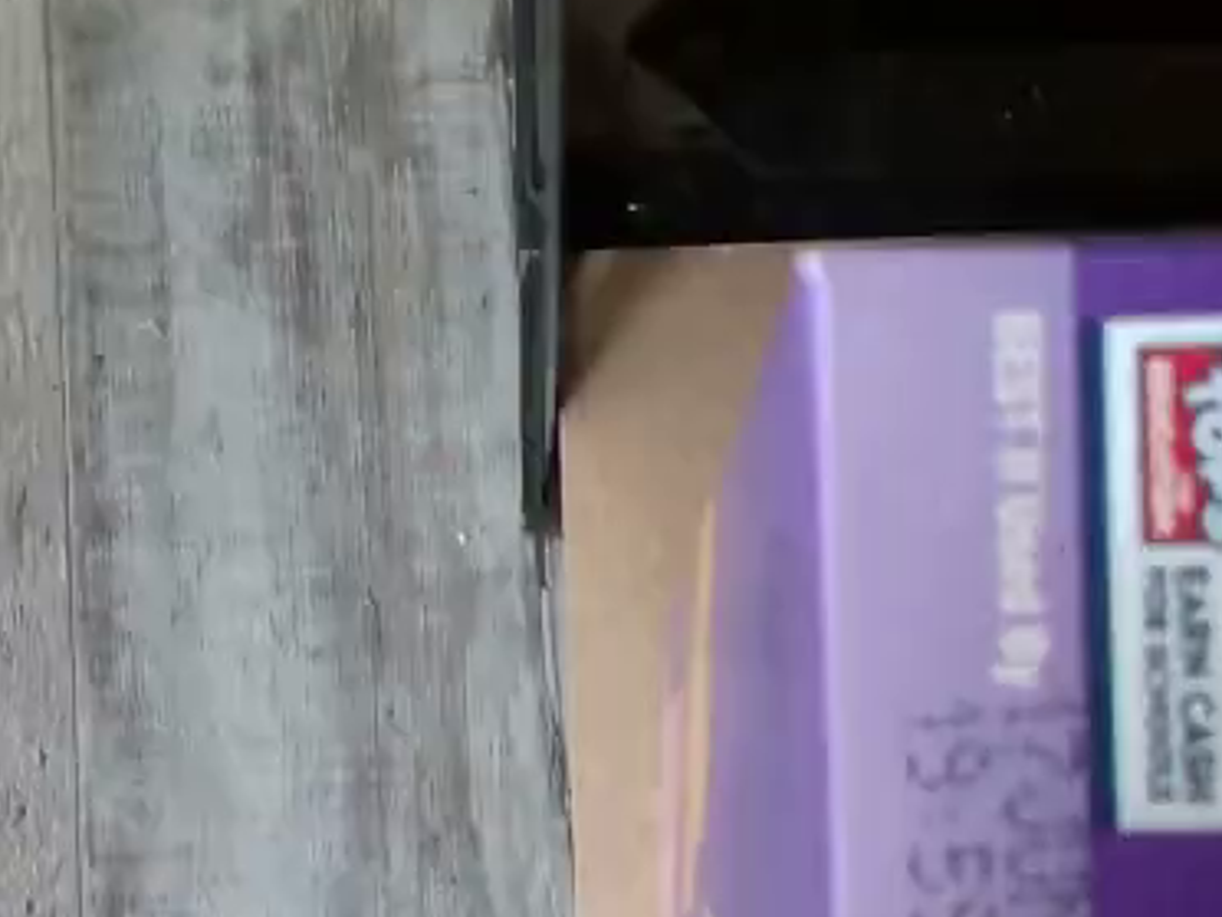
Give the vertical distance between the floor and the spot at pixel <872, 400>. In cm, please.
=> 27.6 cm
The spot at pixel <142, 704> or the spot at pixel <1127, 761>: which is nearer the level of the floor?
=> The spot at pixel <142, 704>
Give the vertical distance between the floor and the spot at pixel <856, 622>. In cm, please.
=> 27.5 cm
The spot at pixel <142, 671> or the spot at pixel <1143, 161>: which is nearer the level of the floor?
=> The spot at pixel <142, 671>
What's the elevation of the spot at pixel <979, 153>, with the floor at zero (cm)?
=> 12.0 cm
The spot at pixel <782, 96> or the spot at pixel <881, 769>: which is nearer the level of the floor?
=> The spot at pixel <782, 96>
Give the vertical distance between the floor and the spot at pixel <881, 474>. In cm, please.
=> 27.6 cm
